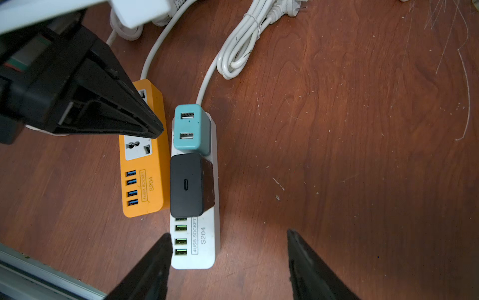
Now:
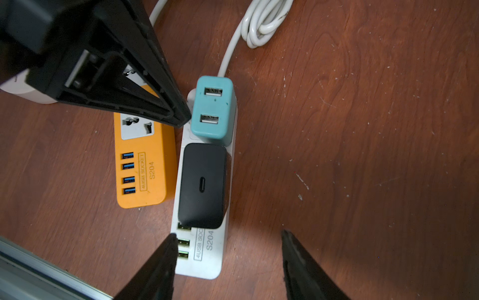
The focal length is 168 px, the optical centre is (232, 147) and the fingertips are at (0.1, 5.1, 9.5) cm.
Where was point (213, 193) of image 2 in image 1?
[194, 189]
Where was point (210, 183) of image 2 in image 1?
[192, 183]
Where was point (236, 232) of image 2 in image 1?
[226, 232]
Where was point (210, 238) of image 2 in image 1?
[203, 234]
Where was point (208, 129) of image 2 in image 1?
[186, 144]
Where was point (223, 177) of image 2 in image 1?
[201, 176]
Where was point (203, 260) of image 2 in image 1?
[199, 253]
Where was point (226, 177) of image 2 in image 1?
[203, 176]
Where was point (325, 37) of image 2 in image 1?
[289, 64]
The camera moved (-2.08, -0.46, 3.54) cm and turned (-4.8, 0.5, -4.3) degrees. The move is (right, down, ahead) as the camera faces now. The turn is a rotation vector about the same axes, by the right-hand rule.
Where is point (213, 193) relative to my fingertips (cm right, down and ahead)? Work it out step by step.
In image 1: (194, 189)
Lens distortion: small
Corrected for the turn = (194, 189) rotated by (4.8, -0.5, 4.3) degrees = (191, 171)
Parallax in x = 191 - 213 = -22 px
Pixels from centre = 191 - 232 = -41 px
Depth = (focal length * move right - pixels from centre * move ahead) / parallax = (168 * (-2.08) - (-41) * 3.54) / (-22) = (-349.44 - (-145.14)) / (-22) = -204.3 / (-22) = 9.3 cm
Right of the camera: about -1.1 cm
Down from the camera: about 2.3 cm
From the fingertips = (right, down, depth) - fingertips = (-1.1, 2.3, 9.3) - (0.1, 5.1, 9.5) = (-1.2, -2.8, -0.2) cm
Between the fingers? no
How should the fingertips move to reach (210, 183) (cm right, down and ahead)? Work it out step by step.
In image 1: (192, 183)
Lens distortion: small
Corrected for the turn = (192, 183) rotated by (4.8, -0.5, 4.3) degrees = (189, 165)
Parallax in x = 189 - 210 = -21 px
Pixels from centre = 189 - 232 = -43 px
Depth = (focal length * move right - pixels from centre * move ahead) / parallax = (168 * (-2.08) - (-43) * 3.54) / (-21) = (-349.44 - (-152.22)) / (-21) = -197.22 / (-21) = 9.4 cm
Right of the camera = (x - centre x) * depth / focal length = (210 - 232) * 9.4 / 168 = -1.2 cm
Down from the camera = (y - centre y) * depth / focal length = (183 - 147) * 9.4 / 168 = 2.0 cm
From the fingertips = (right, down, depth) - fingertips = (-1.2, 2.0, 9.4) - (0.1, 5.1, 9.5) = (-1.3, -3.1, -0.1) cm
Between the fingers? no
